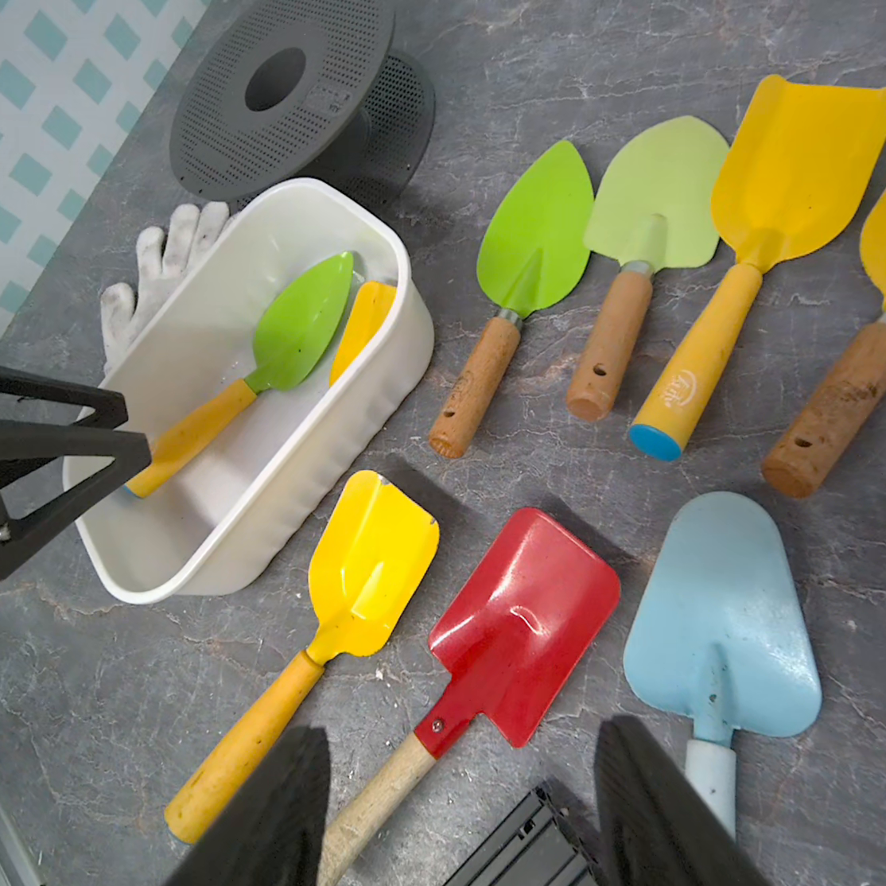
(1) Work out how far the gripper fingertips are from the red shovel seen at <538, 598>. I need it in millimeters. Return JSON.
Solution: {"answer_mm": 175}
